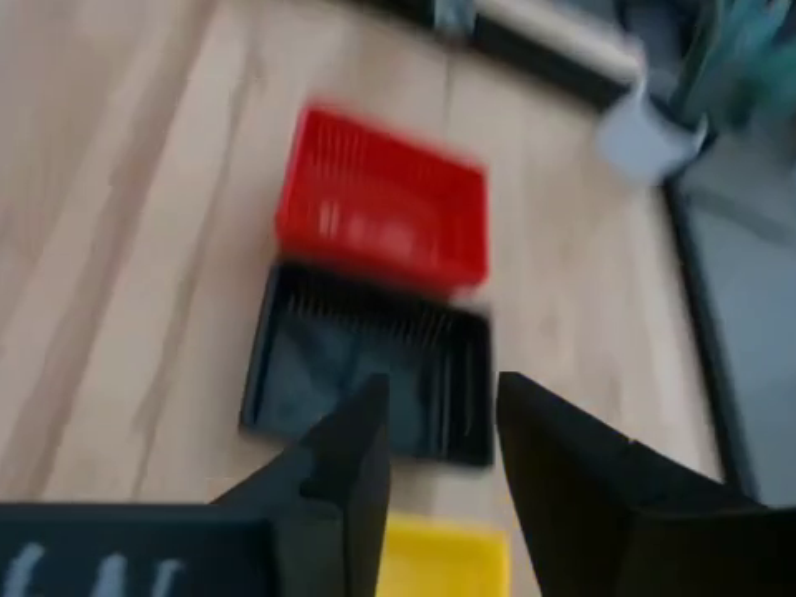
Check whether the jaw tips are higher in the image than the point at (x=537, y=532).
Yes.
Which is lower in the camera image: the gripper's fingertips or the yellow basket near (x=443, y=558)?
The yellow basket near (x=443, y=558) is lower in the camera image.
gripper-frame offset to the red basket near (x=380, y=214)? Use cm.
In the end effector's own frame, reaching the red basket near (x=380, y=214) takes a move of 2.1 centimetres to the left, 3.4 centimetres down and 35.0 centimetres forward.
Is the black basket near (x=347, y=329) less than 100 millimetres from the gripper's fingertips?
No.
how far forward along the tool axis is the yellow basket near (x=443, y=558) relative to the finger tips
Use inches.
The yellow basket near (x=443, y=558) is 5.9 inches ahead.
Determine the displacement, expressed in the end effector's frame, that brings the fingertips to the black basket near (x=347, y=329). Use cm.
Using the gripper's own axes, the move from the fingertips to the black basket near (x=347, y=329) is 4.2 centimetres to the left, 9.5 centimetres down and 25.0 centimetres forward.
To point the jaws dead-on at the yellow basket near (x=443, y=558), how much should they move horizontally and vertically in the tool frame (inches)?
It's 0.8 inches to the right and 7.8 inches down in the gripper's frame.
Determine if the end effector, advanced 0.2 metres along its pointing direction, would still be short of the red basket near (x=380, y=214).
Yes.
